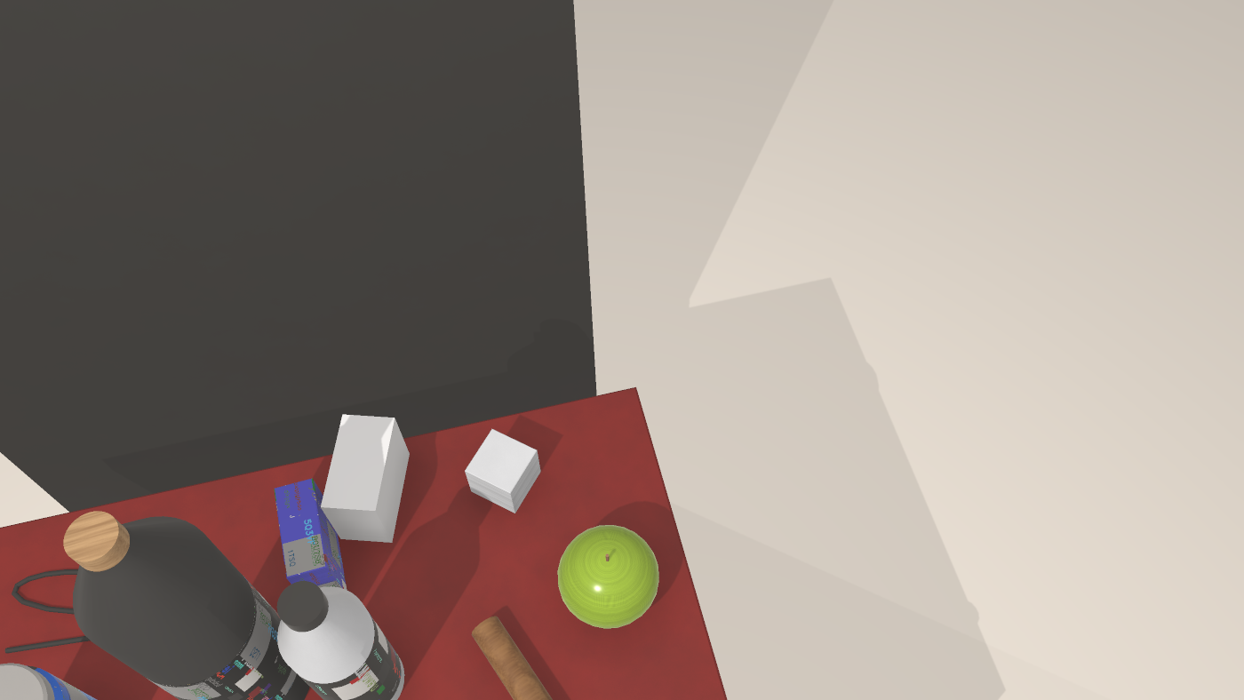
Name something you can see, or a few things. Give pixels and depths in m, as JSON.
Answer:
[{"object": "box", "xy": [307, 536], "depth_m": 0.850}, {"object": "bottle", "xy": [176, 610], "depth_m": 0.644}]

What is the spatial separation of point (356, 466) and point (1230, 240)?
184.0cm

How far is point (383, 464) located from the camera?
887mm

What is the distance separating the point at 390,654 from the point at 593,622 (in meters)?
0.156

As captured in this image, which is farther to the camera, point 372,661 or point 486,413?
point 486,413

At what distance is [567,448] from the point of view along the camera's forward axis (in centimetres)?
97.1

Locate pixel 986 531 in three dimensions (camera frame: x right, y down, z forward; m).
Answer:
(0.596, 0.297, 1.762)

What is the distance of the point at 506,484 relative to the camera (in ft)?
2.966

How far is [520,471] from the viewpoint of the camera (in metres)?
0.910

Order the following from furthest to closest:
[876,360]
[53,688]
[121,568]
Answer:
[876,360], [53,688], [121,568]

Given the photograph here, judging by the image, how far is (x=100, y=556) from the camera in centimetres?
59.5

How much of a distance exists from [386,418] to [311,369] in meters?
0.454

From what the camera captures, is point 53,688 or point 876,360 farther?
point 876,360

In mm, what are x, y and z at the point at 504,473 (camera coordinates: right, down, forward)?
(-99, 104, 909)

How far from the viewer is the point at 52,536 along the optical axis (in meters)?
0.931

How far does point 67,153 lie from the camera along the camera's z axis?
94.7 cm

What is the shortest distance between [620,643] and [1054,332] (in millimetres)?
1362

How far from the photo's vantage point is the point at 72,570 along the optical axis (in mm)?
910
